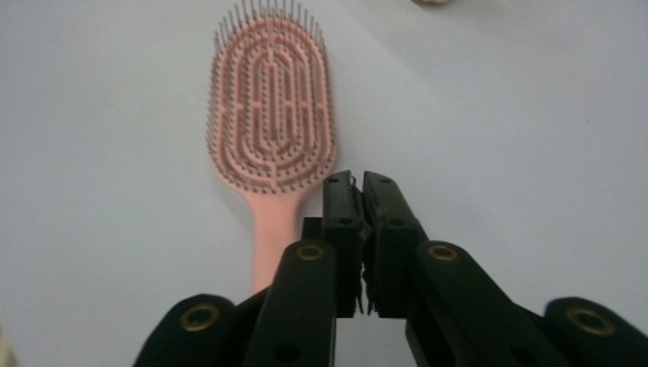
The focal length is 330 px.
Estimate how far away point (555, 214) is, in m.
0.19
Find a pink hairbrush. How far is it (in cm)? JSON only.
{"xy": [271, 135], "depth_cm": 19.5}
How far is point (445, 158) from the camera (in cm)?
20.2
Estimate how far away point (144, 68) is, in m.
0.21
